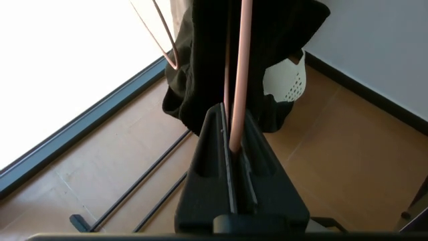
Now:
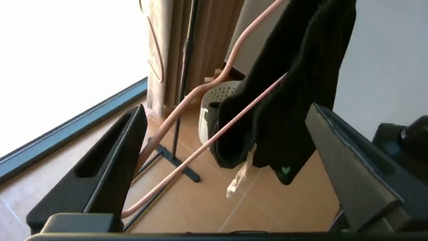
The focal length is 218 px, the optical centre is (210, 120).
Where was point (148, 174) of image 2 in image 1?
[181, 150]
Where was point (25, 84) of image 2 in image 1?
[58, 67]
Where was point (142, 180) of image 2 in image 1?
[175, 155]
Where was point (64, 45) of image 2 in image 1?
[87, 23]
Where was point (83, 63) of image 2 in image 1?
[109, 40]
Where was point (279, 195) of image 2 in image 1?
[319, 171]
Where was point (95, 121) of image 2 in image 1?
[127, 98]
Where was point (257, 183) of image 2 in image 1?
[294, 158]
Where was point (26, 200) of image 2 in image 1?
[75, 174]
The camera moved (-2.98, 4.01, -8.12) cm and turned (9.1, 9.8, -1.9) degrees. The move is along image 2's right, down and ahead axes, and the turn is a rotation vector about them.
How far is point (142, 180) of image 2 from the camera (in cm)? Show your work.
Match in image 1: (175, 155)
Lens distortion: small
Without the rotation = (175, 155) rotated by (-9.1, -9.8, 1.9) degrees = (131, 192)
Parallax in y = 192 - 180 = 12 px
Pixels from centre = 192 - 120 = 72 px
Depth = (focal length * move down - pixels from centre * move ahead) / parallax = (218 * 4.01 - 72 * (-8.12)) / 12 = (874.18 - (-584.64)) / 12 = 1458.82 / 12 = 121.6 cm
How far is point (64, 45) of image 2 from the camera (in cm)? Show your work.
Match in image 1: (87, 23)
Lens distortion: small
Without the rotation = (87, 23) rotated by (-9.1, -9.8, 1.9) degrees = (45, 49)
Parallax in x = 45 - 64 = -19 px
Pixels from centre = 45 - 210 = -165 px
Depth = (focal length * move right - pixels from centre * move ahead) / parallax = (218 * (-2.98) - (-165) * (-8.12)) / (-19) = (-649.64 - 1339.8) / (-19) = -1989.44 / (-19) = 104.7 cm
